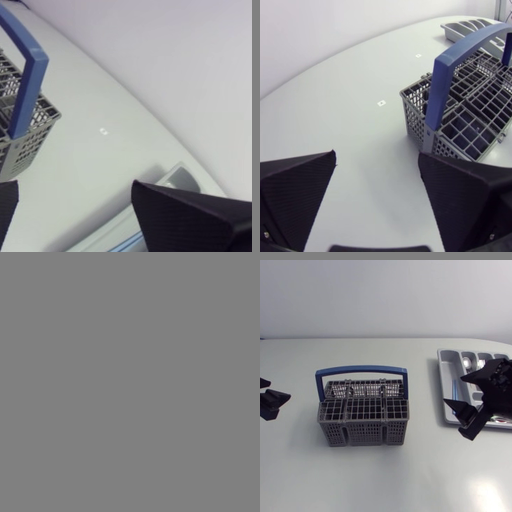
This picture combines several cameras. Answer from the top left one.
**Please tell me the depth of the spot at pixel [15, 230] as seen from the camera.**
around 24.0 cm

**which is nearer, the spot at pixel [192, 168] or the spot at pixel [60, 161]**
the spot at pixel [60, 161]

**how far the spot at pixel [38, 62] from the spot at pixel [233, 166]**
around 67.5 cm

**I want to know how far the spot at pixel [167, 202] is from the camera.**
around 7.9 cm

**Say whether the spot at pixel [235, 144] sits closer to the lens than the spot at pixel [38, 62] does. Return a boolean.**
false

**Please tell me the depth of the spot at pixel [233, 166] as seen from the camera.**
around 65.8 cm

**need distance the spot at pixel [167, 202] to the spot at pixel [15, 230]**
around 24.7 cm

